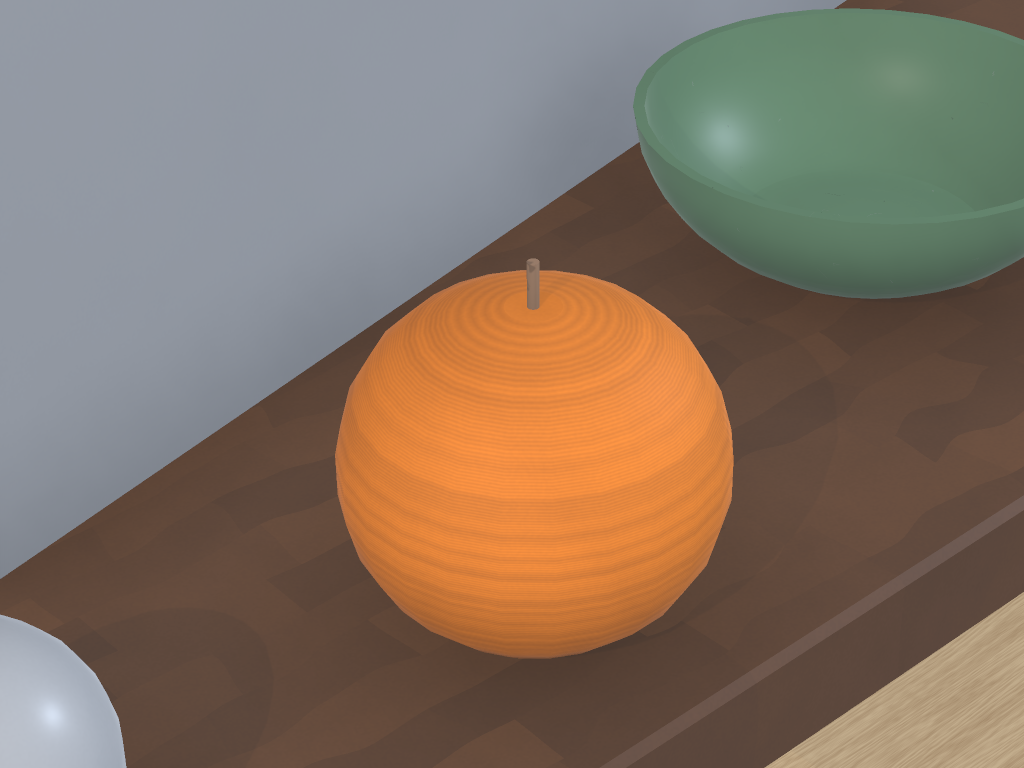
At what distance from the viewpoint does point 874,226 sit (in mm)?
560

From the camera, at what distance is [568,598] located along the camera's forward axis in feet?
1.48

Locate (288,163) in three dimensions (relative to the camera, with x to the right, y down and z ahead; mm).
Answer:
(-52, -51, 550)

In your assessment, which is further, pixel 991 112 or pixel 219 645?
pixel 991 112

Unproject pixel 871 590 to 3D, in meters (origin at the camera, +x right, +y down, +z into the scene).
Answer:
(0.077, 0.044, 0.507)

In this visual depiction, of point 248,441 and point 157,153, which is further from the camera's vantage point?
point 248,441

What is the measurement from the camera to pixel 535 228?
25.21 inches

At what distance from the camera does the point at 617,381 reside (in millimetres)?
451

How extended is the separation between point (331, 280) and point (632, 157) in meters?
0.13

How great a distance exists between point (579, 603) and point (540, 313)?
0.187 ft

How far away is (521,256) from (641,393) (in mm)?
181

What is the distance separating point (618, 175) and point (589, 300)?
0.666ft

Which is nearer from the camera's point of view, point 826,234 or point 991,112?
point 826,234

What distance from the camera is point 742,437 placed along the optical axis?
55.6 cm

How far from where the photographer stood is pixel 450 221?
2.016ft

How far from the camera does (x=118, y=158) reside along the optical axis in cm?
50.2

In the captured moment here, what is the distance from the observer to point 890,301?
1.990 ft
